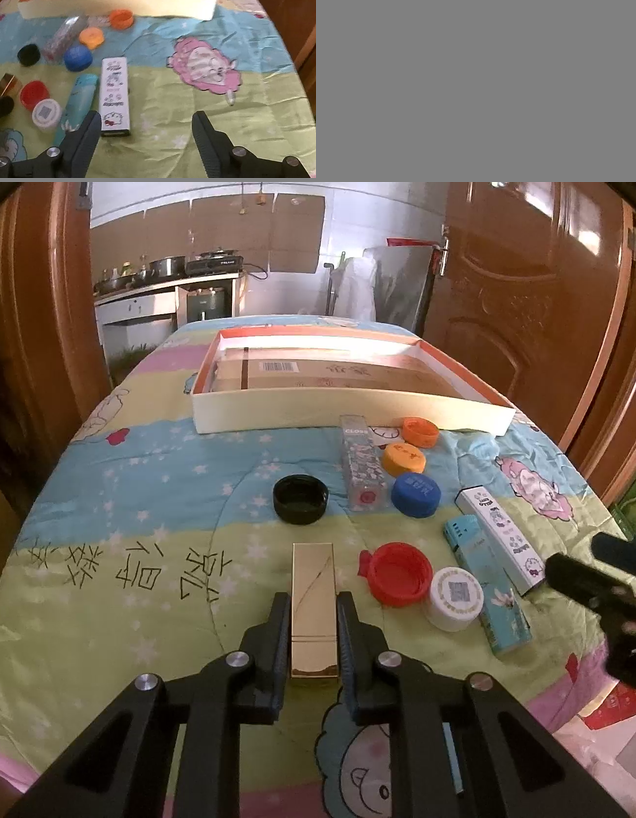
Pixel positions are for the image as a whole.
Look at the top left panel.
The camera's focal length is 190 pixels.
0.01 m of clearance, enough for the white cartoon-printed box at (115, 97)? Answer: nope
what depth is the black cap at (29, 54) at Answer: 0.194 m or so.
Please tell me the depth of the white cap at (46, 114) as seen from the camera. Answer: 0.141 m, roughly.
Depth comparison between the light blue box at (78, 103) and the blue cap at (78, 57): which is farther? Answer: The blue cap is more distant.
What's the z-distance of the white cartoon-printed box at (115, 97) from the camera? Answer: Roughly 0.156 m.
